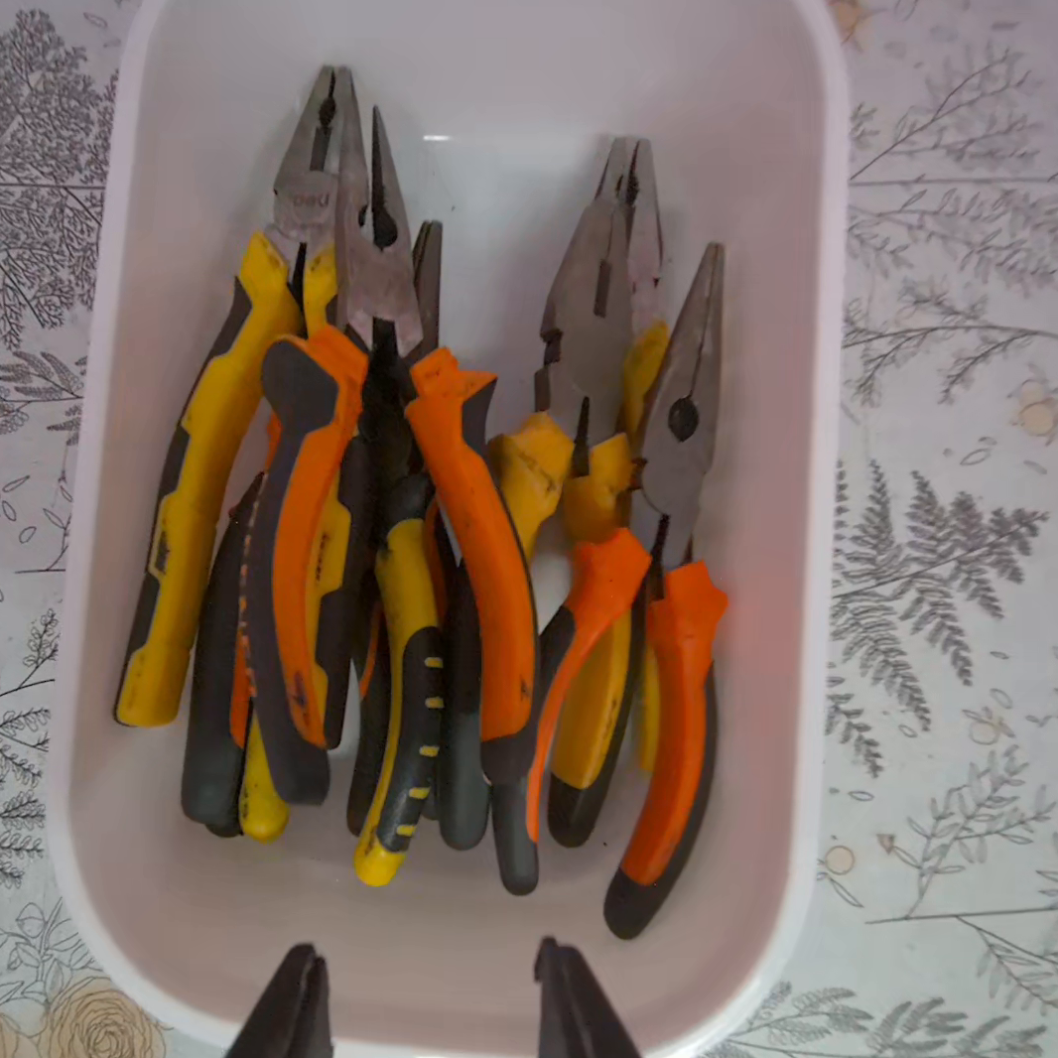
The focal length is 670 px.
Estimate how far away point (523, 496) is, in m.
0.168
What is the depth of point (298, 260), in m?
0.176
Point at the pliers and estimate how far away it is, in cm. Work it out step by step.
Pixel: (287, 286)
Endpoints: (120, 720), (353, 94)
Size in the image = √((353 - 120)² + (720 - 94)²) = 668 px
True size ≈ 16.5 cm
Distance from the camera = focal length × true size / size in the image = 670 × 16.5 / 668 = 16.5 cm
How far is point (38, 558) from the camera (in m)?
0.214
